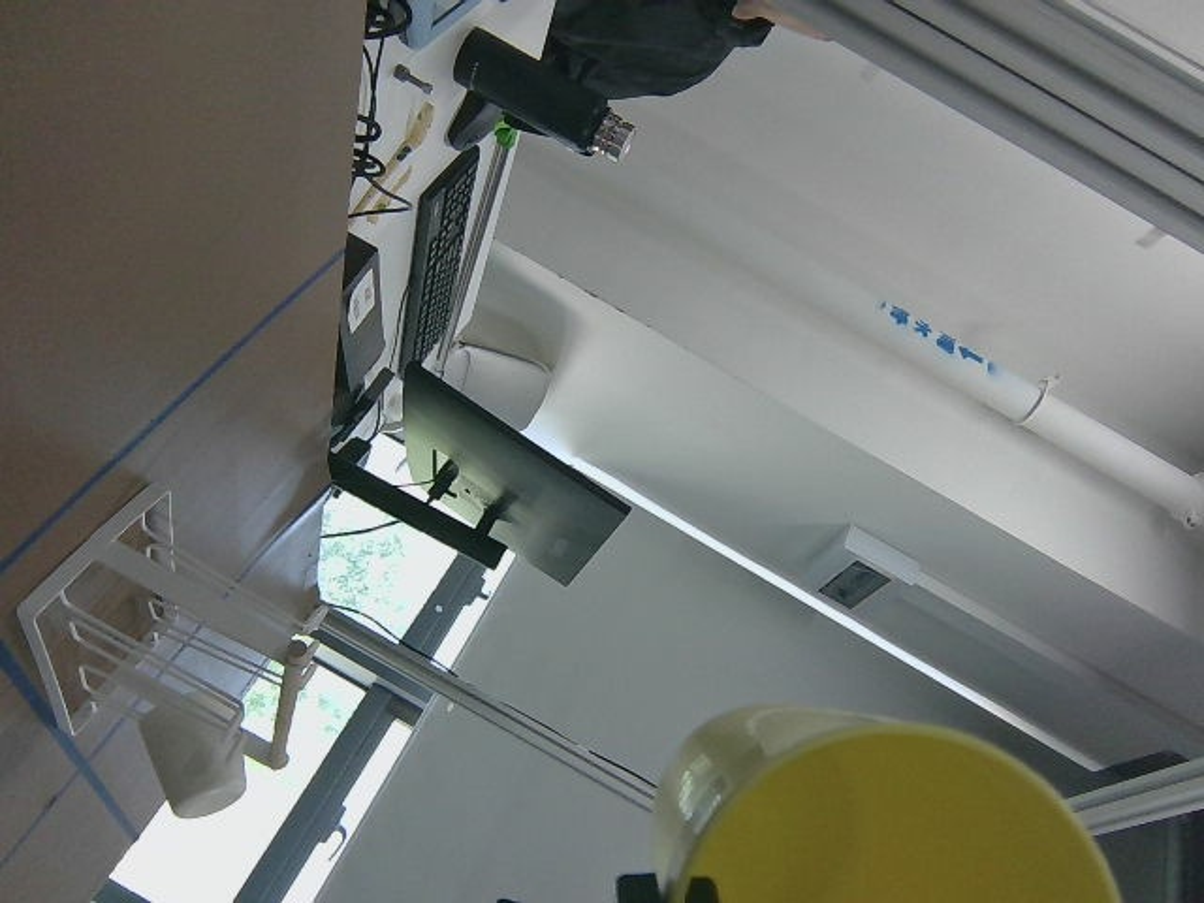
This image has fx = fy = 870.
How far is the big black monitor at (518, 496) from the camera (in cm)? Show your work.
Physical span: about 31.6 cm
Edges: (403, 419), (597, 549)
Span in the image = sqrt((597 - 403)^2 + (549 - 419)^2) = 234 px
Depth = focal length * physical span / span in the image = 870 * 31.6 / 234 = 117.5 cm
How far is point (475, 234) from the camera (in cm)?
149.7
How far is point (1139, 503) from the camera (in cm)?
256.2
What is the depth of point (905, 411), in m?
2.505
